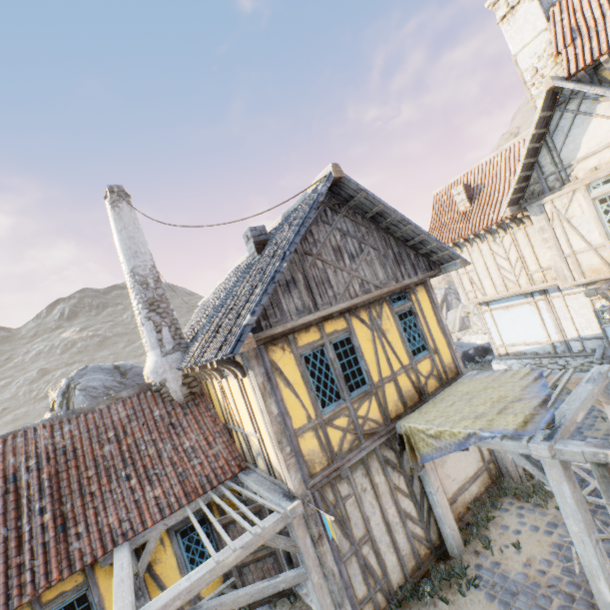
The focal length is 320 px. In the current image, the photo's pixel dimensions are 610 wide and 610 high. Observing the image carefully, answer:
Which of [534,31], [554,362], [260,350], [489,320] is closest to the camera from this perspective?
[260,350]

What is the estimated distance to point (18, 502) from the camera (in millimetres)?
6978

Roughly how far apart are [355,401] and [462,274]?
35.3 feet

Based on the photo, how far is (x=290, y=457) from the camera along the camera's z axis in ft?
19.8

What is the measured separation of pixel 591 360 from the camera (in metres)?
12.1

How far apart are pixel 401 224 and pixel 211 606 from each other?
8.26 metres

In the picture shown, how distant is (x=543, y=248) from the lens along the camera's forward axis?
11133 mm

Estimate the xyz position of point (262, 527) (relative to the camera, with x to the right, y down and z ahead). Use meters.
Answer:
(-0.73, 3.74, 5.45)

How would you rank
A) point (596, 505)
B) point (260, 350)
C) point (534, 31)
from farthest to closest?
point (534, 31), point (596, 505), point (260, 350)

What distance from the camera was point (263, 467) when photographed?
7.21 m

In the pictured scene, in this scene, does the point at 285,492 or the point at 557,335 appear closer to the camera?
the point at 285,492

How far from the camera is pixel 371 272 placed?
778 centimetres

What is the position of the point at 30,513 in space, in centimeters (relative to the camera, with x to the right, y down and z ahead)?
(-574, 435, 672)

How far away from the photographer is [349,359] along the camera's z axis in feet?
23.6

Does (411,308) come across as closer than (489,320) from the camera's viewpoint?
Yes

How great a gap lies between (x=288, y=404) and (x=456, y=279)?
1237cm

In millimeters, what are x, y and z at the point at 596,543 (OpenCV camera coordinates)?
(4287, 3501, 4800)

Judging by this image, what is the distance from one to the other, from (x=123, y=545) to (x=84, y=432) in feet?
10.2

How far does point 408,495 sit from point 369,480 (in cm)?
114

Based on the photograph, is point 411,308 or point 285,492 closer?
point 285,492

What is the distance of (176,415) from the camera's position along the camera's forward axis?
29.8 ft

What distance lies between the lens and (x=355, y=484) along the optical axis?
6.63 metres

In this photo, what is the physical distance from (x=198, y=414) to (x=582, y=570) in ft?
29.1
